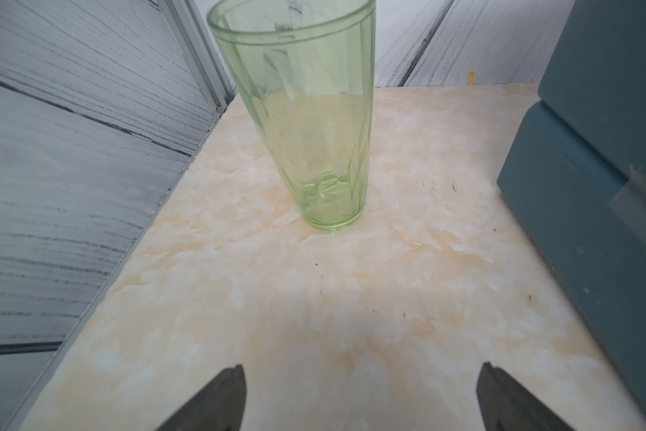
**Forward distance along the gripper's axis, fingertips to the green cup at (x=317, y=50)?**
7.1cm

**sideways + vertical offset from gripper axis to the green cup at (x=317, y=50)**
1.5cm to the left; 10.1cm up

